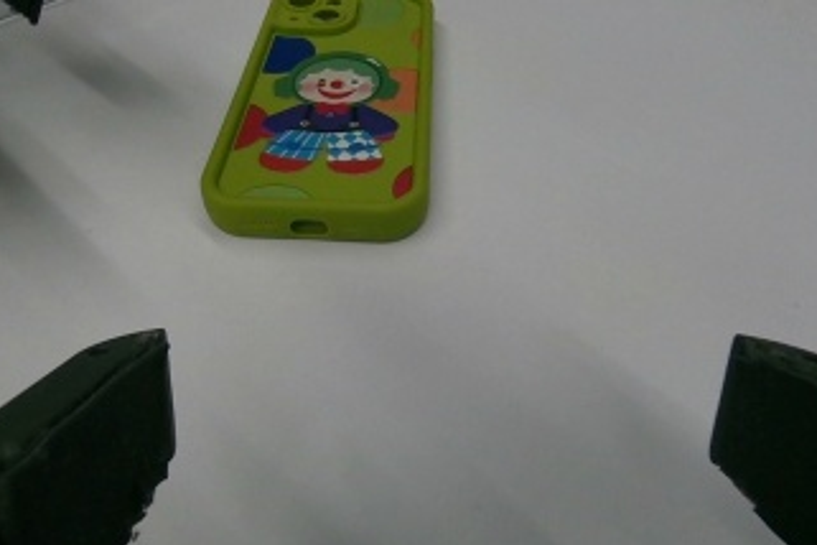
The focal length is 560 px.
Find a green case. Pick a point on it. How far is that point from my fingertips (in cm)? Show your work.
Where the fingertips would meet: pixel (431, 338), depth ≈ 11.2 cm
Green case: pixel (316, 164), depth ≈ 18.9 cm
Forward = object depth − fingertip depth = 18.9 − 11.2 = 7.7 cm
Right of the fingertips ≈ -3.3 cm
Down from the fingertips ≈ -5.5 cm
Total distance = √(forward² + right² + down²) = √(7.7² + (-3.3)² + (-5.5)²) = 10.0 cm
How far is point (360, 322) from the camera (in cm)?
16.5
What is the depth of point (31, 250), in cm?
18.5
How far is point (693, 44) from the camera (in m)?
0.252
